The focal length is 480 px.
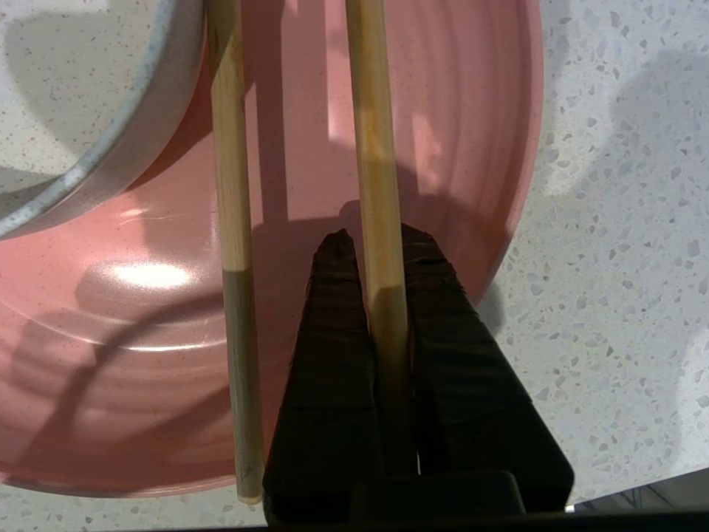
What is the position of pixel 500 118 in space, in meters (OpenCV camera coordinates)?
(0.039, -0.040, 0.131)

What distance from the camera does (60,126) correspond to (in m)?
0.129

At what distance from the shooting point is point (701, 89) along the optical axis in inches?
5.78

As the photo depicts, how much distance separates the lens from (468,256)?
136 millimetres

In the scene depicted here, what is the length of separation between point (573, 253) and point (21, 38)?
16.9 cm

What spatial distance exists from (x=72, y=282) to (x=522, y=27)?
0.141m

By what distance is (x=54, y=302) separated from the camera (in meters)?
0.138

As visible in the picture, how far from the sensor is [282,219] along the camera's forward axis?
0.469ft

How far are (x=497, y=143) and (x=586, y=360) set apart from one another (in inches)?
2.99

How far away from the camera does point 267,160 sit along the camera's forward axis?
0.141 m

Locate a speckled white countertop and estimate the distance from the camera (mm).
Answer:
[664,222], 151 mm

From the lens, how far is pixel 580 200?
0.150 m

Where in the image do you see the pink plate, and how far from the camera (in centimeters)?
(458, 148), 14.0 centimeters

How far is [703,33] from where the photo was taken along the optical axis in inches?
5.70

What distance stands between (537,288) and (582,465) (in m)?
0.062

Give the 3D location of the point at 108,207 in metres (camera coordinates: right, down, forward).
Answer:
(-0.072, -0.017, 0.137)

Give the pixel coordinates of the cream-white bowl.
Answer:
(111, 155)
